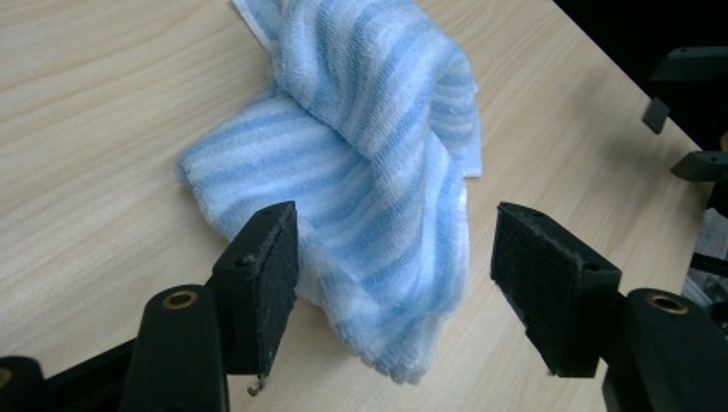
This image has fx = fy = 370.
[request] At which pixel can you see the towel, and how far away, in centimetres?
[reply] [378, 198], 16 cm
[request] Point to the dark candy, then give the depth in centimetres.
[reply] Dark candy not found.
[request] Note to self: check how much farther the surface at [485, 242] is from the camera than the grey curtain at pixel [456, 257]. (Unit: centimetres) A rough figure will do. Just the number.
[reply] No grey curtain in view.
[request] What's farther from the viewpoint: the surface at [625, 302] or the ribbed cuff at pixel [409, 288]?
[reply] Can't see any ribbed cuff.
